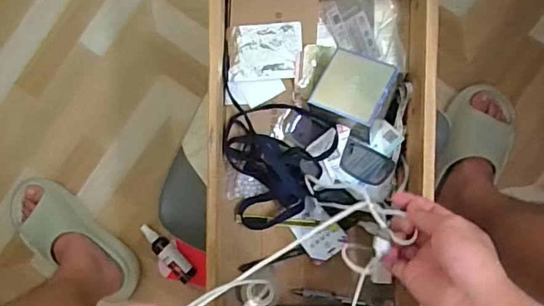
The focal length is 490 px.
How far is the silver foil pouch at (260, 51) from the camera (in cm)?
62.1
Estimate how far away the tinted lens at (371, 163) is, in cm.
60.9
